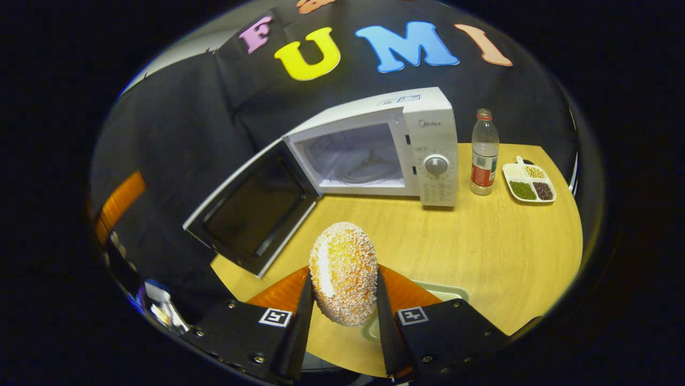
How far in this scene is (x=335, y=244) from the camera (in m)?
0.12

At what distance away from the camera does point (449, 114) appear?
0.18m

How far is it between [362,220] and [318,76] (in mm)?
717

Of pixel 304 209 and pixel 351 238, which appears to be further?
pixel 304 209

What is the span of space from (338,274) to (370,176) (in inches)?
14.10

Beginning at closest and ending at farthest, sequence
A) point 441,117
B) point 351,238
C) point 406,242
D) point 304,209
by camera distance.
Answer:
point 351,238
point 441,117
point 406,242
point 304,209

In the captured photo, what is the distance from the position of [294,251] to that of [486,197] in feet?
1.61

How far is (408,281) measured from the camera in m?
0.11

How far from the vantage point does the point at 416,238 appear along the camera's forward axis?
312 mm

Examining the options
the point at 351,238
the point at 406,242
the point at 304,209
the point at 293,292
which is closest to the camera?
the point at 293,292

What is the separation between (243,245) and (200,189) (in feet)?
3.49

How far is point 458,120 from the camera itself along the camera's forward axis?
1.641ft

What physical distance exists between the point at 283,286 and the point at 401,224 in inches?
11.87

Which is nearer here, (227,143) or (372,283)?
(372,283)

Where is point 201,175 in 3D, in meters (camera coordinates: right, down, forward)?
(-1.050, -0.181, 0.931)

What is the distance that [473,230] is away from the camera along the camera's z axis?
26.5 cm

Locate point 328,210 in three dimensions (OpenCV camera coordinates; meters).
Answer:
(-0.043, 0.043, 0.469)

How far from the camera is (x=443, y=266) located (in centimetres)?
24.4

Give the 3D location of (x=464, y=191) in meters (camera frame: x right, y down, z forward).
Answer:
(0.297, -0.017, 0.346)

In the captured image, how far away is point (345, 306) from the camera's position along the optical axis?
99 millimetres

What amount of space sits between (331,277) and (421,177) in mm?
267

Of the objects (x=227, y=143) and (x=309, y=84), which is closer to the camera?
(x=309, y=84)

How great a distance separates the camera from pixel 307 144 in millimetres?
433
